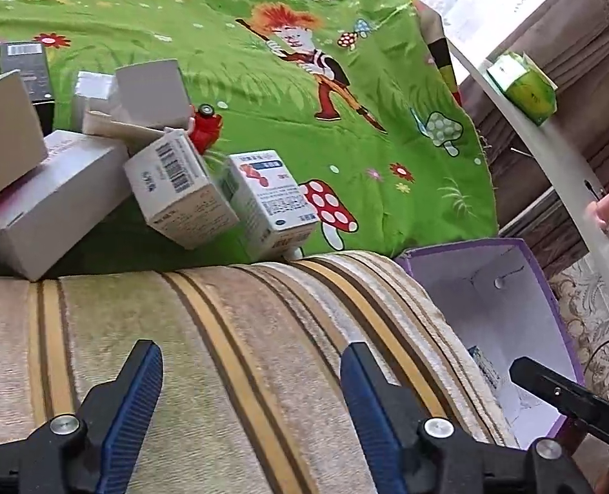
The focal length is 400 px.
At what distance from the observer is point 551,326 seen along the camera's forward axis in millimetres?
496

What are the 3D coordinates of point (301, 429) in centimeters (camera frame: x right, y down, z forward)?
(0.0, 6.5, 13.2)

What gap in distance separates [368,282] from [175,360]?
13.3cm

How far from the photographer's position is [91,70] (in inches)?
11.66

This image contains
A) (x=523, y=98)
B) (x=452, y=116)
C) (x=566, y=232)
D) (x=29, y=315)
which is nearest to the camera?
(x=29, y=315)

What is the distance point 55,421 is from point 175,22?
475 mm

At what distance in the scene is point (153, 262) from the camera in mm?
234

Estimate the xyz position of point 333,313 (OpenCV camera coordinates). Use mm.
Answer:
(14, 32, 193)

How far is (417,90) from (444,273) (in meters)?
0.263

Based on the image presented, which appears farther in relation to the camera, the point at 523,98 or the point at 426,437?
the point at 523,98

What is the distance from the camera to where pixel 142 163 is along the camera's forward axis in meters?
0.194

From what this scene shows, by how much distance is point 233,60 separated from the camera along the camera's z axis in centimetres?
41.5

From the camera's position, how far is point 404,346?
7.71 inches

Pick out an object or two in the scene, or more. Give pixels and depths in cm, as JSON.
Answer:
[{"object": "red toy car", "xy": [206, 124], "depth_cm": 28.3}, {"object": "white curved shelf", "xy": [566, 185], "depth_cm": 56.9}, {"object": "green pack", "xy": [524, 89], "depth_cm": 63.9}, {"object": "green cartoon sheet", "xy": [160, 5], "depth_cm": 42.3}, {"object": "purple box", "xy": [502, 289], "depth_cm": 56.3}, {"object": "striped cushion", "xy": [63, 379], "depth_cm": 10.9}]

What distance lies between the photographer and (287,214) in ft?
0.843

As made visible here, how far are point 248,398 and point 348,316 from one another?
76 millimetres

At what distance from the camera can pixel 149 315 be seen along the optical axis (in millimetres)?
151

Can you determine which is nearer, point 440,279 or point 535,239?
point 440,279
